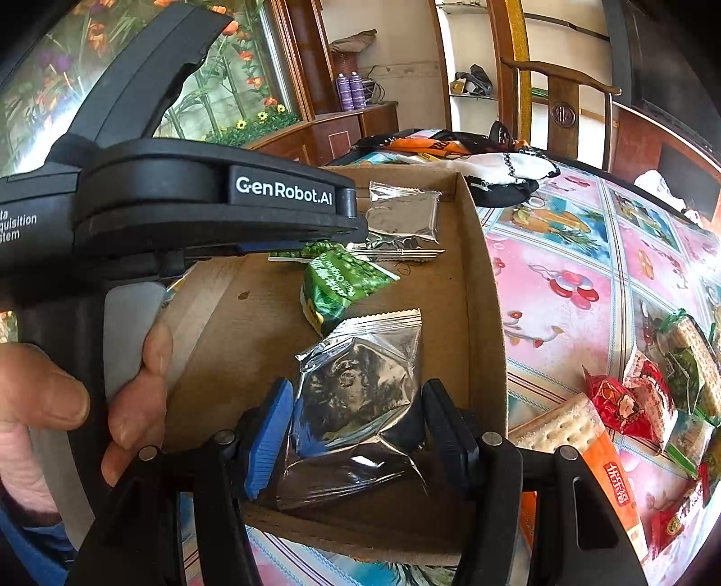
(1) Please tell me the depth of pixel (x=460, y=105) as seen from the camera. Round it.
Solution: 41 in.
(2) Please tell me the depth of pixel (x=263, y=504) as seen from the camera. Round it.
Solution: 4 in.
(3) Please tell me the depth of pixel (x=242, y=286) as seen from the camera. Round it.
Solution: 9 in.
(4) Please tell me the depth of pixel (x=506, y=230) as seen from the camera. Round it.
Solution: 9 in.
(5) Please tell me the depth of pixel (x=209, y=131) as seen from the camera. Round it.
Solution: 32 in.
